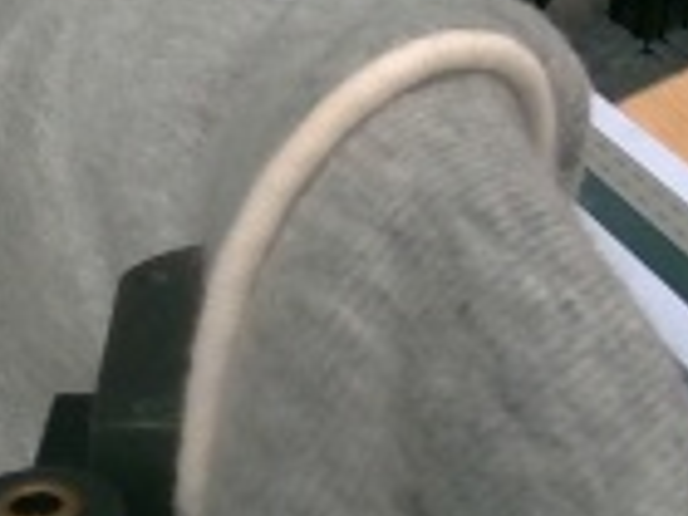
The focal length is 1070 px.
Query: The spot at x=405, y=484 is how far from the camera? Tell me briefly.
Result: 7.1 centimetres or so.
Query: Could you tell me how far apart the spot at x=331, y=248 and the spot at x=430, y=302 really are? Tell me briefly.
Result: About 0.8 centimetres, straight-line.
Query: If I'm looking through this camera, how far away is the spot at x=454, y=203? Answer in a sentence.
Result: The depth is 7.3 centimetres.
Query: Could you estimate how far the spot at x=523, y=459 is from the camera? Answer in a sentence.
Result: Its depth is about 6.9 centimetres.
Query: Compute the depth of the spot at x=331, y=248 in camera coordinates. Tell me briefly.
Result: Somewhere near 7.5 centimetres.
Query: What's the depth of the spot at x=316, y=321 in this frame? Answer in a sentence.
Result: I'd estimate 7.5 centimetres.
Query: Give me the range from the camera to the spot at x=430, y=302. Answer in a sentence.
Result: It's 7.2 centimetres away.
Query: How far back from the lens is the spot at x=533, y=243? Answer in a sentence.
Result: It's about 7.2 centimetres away.
